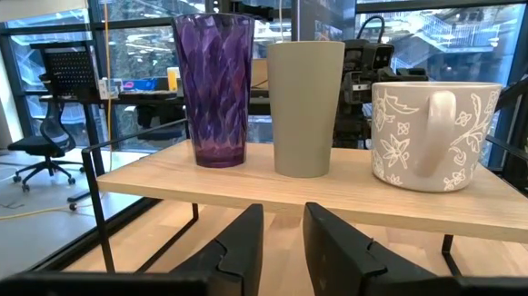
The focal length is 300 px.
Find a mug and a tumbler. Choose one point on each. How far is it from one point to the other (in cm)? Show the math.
Mug: pixel (428, 136), depth ≈ 22.8 cm
Tumbler: pixel (214, 91), depth ≈ 30.9 cm
Difference across the image ≈ 18.7 cm
Depth difference = 30.9 - 22.8 = 8.1 cm
Distance = √(difference across the image² + depth difference²) = √(18.7² + 8.1²) = 20.4 cm
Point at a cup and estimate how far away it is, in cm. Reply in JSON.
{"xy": [305, 108], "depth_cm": 28.3}
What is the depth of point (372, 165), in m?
0.307
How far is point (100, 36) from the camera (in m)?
3.461
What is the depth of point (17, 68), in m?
3.502
